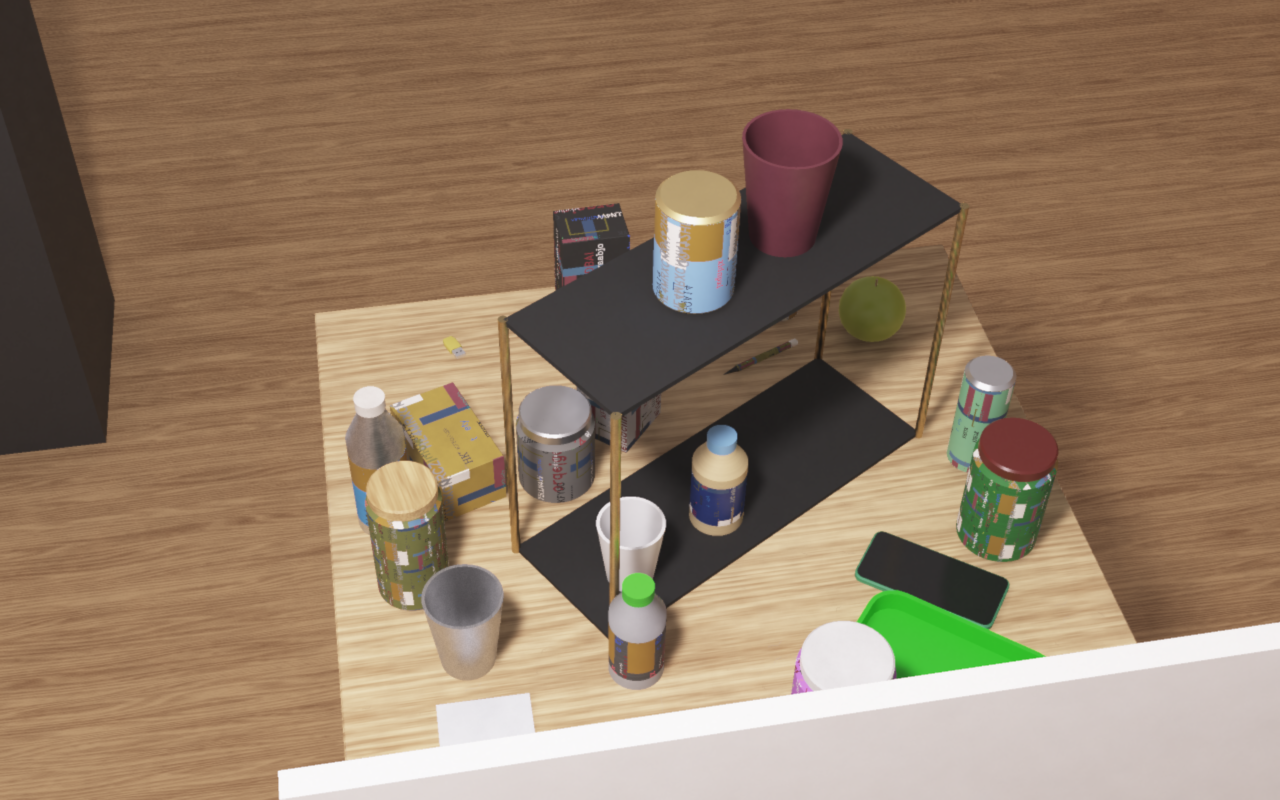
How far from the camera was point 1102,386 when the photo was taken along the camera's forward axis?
315.0 cm

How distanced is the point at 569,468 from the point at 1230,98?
2.723 m

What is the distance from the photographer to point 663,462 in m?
1.758

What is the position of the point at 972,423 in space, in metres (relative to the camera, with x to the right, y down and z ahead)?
(0.349, 0.025, 1.706)

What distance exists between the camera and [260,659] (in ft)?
8.752

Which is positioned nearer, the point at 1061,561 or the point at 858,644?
the point at 858,644

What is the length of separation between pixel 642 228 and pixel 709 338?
205.4cm

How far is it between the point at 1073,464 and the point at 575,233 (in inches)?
58.36

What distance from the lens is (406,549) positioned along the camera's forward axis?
1.545 m

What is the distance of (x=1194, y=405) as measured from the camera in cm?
311.8

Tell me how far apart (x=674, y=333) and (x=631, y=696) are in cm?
36.3

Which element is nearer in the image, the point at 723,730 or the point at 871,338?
the point at 723,730

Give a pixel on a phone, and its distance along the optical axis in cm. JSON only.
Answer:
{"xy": [932, 578], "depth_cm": 164.9}

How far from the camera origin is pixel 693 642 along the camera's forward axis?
1.598 meters

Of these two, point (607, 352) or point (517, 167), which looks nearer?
point (607, 352)

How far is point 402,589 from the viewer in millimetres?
1589

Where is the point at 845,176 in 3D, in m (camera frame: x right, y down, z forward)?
(0.202, -0.220, 1.601)

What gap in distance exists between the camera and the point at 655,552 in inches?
62.76
